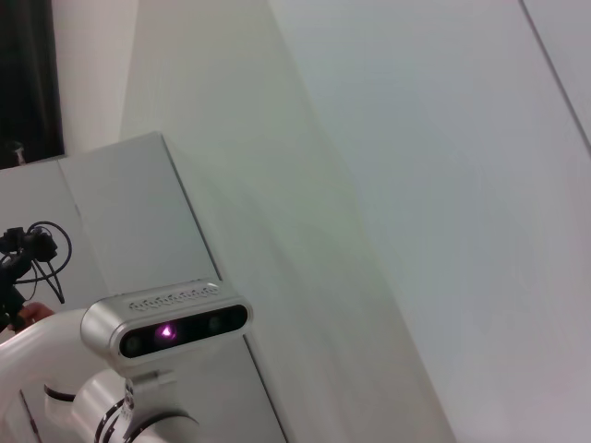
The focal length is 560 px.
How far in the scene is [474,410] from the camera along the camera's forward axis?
0.75 m

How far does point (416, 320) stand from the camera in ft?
2.62

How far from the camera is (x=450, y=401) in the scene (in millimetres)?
796

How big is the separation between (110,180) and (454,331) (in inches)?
42.46

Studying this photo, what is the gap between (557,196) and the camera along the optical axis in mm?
522

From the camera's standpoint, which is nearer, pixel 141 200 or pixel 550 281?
pixel 550 281

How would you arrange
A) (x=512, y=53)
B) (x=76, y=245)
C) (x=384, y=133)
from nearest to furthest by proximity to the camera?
(x=512, y=53), (x=384, y=133), (x=76, y=245)

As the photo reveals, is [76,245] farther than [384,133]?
Yes

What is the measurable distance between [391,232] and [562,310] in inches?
10.38

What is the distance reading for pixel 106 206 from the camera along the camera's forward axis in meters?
1.49

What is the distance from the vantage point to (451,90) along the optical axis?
0.59 m

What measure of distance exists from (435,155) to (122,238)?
105.1 cm

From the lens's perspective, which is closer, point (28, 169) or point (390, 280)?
point (390, 280)

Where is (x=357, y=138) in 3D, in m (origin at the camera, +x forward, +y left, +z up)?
(0.768, -0.077, 0.116)

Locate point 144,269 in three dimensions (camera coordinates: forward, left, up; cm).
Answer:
(148.3, 41.5, -12.2)

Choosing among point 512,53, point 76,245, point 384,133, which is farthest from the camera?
point 76,245

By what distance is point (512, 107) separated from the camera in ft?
1.76

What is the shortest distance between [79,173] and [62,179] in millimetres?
45

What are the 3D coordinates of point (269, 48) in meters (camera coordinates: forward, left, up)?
(0.899, 0.052, 0.280)

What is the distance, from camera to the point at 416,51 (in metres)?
0.62

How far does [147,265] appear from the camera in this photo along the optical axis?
4.877 ft

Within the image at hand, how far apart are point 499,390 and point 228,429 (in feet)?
3.47

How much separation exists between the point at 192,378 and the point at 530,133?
4.178ft
